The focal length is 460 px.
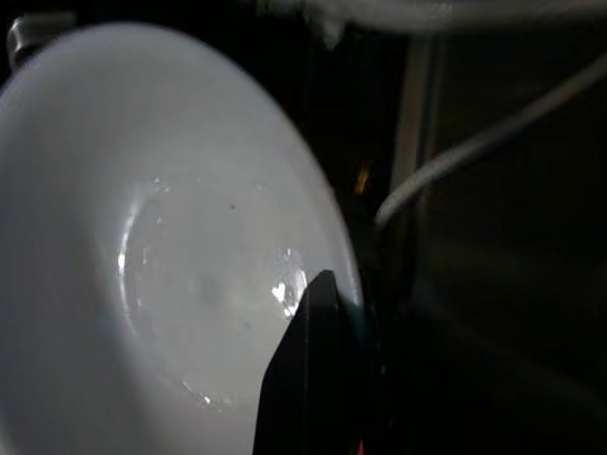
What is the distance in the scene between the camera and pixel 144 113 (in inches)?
4.87

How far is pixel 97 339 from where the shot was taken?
0.520 ft

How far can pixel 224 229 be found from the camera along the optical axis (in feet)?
0.439

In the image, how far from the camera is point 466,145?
343 mm

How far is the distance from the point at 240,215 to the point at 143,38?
52 millimetres

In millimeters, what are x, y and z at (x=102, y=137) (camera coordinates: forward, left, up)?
(134, 59, 26)

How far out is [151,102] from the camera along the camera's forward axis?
0.390 feet

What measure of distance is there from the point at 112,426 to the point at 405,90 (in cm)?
31.8

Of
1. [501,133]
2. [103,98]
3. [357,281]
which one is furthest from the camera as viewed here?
[501,133]

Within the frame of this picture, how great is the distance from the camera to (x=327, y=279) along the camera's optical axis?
0.089 metres

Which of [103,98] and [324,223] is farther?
[103,98]

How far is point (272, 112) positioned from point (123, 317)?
0.107 m

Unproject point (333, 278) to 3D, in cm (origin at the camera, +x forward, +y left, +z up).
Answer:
(8.9, -0.6, -1.0)

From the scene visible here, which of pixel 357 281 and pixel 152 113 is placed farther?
pixel 152 113

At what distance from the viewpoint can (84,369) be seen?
0.513ft

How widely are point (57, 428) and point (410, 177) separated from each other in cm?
28.8

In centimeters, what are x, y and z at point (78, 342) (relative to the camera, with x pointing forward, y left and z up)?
(15.8, 7.8, -4.0)

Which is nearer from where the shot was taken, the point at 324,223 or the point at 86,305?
the point at 324,223

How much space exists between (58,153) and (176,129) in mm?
41

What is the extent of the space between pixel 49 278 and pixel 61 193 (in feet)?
0.101

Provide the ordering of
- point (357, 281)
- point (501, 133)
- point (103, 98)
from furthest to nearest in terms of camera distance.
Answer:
point (501, 133) > point (103, 98) > point (357, 281)

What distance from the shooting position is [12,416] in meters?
0.144

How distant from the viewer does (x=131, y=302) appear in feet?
0.512
